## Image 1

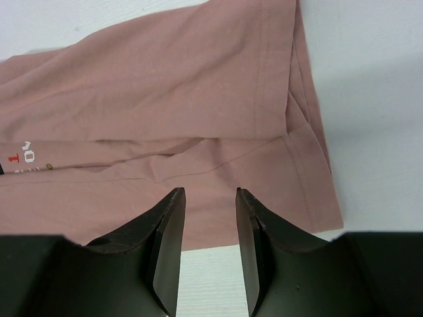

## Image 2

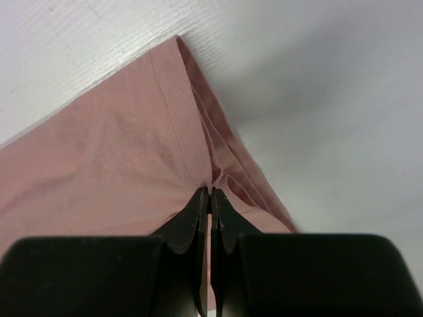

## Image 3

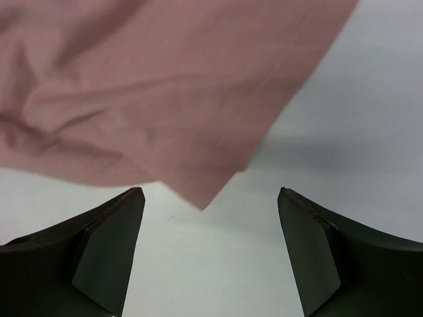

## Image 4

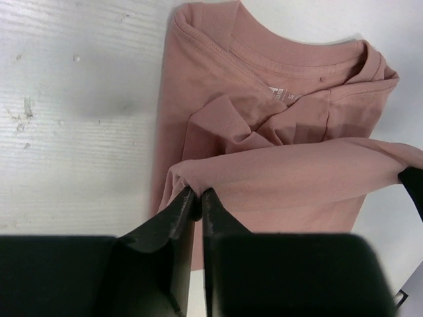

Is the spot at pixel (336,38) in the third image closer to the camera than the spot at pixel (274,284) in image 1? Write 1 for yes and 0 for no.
0
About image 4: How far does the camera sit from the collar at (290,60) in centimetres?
approximately 21.7 centimeters
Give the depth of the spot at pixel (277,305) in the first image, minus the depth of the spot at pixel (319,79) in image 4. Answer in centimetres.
-17.4 centimeters
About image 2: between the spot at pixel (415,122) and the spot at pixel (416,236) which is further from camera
the spot at pixel (416,236)
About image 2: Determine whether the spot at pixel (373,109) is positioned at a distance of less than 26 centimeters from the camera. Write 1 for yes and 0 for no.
1
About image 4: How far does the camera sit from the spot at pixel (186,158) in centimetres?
approximately 21.2 centimeters
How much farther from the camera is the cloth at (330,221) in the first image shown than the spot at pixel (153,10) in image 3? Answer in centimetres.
4.2 centimeters
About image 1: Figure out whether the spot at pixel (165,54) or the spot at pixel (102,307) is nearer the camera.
the spot at pixel (102,307)
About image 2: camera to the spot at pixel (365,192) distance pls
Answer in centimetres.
approximately 20.3 centimeters
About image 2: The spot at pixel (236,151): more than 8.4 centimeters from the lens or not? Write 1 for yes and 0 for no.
1
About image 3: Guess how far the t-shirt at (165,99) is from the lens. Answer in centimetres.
approximately 21.1 centimeters
